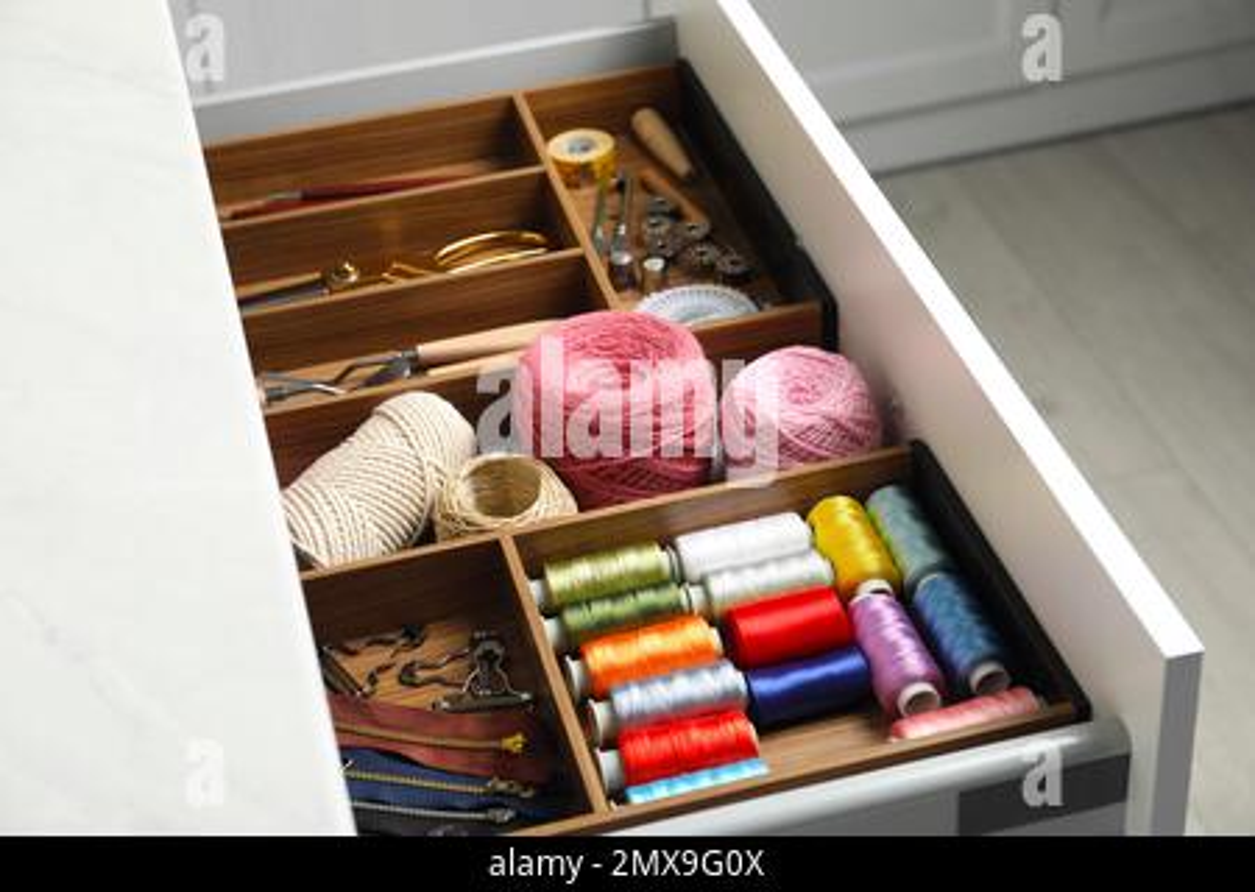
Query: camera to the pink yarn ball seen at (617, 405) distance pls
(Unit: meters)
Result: Somewhere near 1.292 meters.
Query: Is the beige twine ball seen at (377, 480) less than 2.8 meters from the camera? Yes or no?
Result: Yes.
